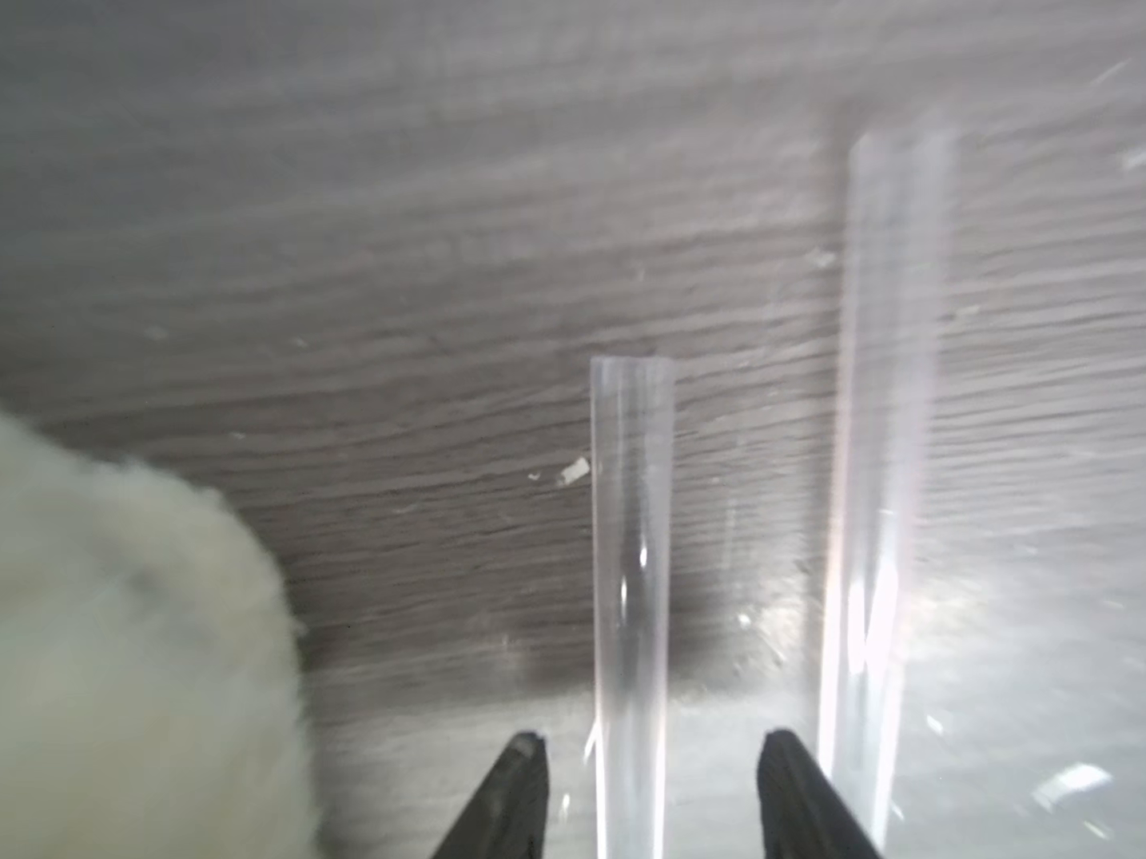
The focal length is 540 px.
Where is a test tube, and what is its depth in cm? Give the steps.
Position in the image: (632, 384)
Edge pixels: (595, 658), (666, 658)
Size in the image = 666 - 595 = 71 px
Real size ~ 1.5 cm
Depth = focal length * real size / size in the image = 540 * 1.5 / 71 = 11.4 cm
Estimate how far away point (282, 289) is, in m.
0.10
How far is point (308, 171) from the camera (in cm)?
9.7
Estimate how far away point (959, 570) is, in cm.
11.5
